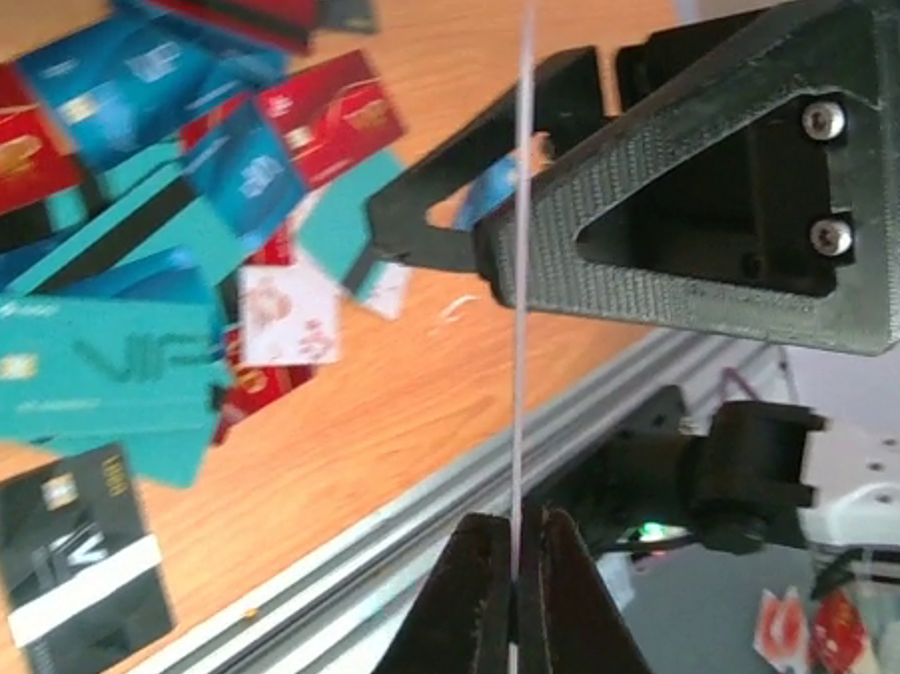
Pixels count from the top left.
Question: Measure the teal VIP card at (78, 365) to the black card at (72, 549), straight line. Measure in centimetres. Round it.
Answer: 7

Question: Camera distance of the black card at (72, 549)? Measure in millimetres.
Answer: 304

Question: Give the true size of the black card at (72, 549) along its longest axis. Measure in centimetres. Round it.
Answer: 8

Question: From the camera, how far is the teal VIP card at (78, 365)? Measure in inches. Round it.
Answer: 12

